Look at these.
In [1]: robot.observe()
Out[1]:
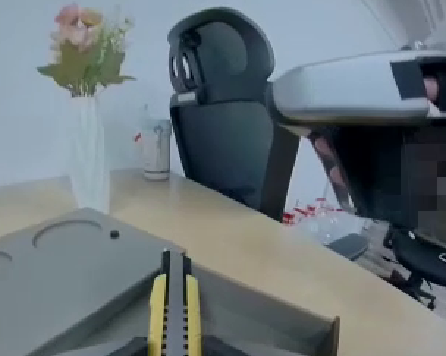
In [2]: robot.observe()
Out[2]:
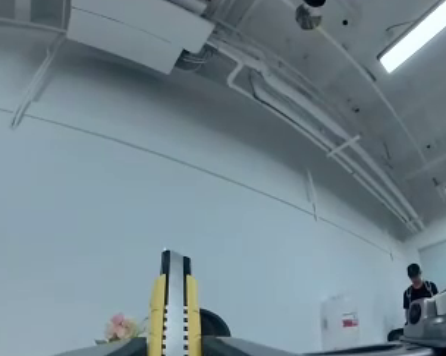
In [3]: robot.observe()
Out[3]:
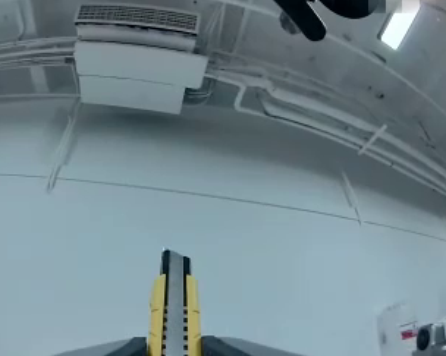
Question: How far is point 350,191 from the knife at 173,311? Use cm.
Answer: Estimated: 256.8 centimetres.

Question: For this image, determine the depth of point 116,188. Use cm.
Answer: 142.2 centimetres from the camera.

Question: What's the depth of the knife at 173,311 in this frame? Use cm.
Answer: The knife at 173,311 sits about 10.2 centimetres away.

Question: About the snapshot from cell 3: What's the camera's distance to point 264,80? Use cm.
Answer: 183.2 centimetres, roughly.

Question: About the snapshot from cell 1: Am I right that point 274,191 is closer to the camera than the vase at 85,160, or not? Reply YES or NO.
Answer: NO

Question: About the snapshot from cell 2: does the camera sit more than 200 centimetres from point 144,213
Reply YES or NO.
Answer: NO

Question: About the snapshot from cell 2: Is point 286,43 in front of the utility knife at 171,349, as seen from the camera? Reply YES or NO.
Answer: NO

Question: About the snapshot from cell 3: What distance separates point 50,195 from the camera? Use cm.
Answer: Estimated at 121.3 centimetres.

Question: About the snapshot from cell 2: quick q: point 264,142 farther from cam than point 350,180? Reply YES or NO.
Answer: NO

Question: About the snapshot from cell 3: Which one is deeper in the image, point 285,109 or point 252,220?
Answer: Farther: point 285,109

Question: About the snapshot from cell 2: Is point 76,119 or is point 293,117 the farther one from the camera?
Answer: Point 293,117, it's more distant.

